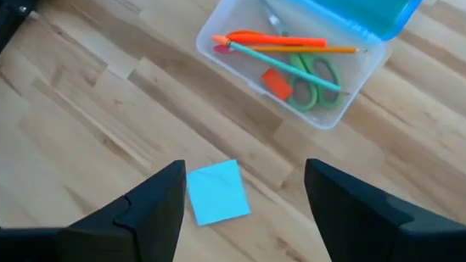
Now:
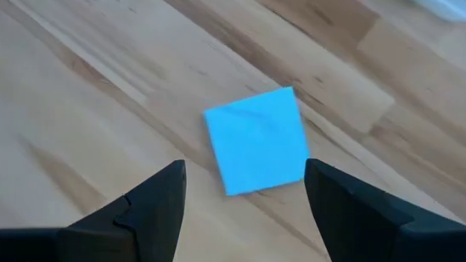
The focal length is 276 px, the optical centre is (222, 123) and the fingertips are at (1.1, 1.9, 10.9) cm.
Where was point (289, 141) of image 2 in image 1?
[235, 192]
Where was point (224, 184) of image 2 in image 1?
[196, 218]
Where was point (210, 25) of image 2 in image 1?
[188, 120]
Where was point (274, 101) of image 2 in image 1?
[226, 167]
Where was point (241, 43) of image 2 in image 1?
[207, 132]
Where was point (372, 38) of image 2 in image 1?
[279, 132]
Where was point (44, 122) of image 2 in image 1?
[82, 178]
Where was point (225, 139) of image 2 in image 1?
[197, 190]
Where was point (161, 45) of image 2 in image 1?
[159, 132]
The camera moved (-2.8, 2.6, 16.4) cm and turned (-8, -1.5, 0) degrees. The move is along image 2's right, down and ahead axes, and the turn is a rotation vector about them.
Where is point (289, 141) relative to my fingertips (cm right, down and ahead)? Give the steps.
Match in image 1: (235, 192)
Lens distortion: small
Corrected for the turn = (235, 192) rotated by (8, 1.5, 0) degrees = (242, 152)
Disparity in x = 242 - 289 = -47 px
Pixels from centre = 242 - 222 = 20 px
Depth = (focal length * move right - pixels from centre * move ahead) / disparity = (276 * (-2.8) - 20 * 16.4) / (-47) = (-772.8 - 328) / (-47) = -1100.8 / (-47) = 23.4 cm
Right of the camera = (x - centre x) * depth / focal length = (289 - 222) * 23.4 / 276 = 5.7 cm
Down from the camera = (y - centre y) * depth / focal length = (141 - 123) * 23.4 / 276 = 1.5 cm
Offset = (right, down, depth) - fingertips = (5.7, 1.5, 23.4) - (1.1, 1.9, 10.9) = (4.6, -0.4, 12.5) cm
Between the fingers? no
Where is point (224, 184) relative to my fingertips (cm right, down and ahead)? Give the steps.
Match in image 1: (196, 218)
Lens distortion: small
Corrected for the turn = (196, 218) rotated by (8, 1.5, 0) degrees = (204, 176)
Disparity in x = 204 - 224 = -20 px
Pixels from centre = 204 - 222 = -18 px
Depth = (focal length * move right - pixels from centre * move ahead) / disparity = (276 * (-2.8) - (-18) * 16.4) / (-20) = (-772.8 - (-295.2)) / (-20) = -477.6 / (-20) = 23.9 cm
Right of the camera = (x - centre x) * depth / focal length = (224 - 222) * 23.9 / 276 = 0.2 cm
Down from the camera = (y - centre y) * depth / focal length = (184 - 123) * 23.9 / 276 = 5.3 cm
Offset = (right, down, depth) - fingertips = (0.2, 5.3, 23.9) - (1.1, 1.9, 10.9) = (-0.9, 3.4, 13.0) cm
Between the fingers? no
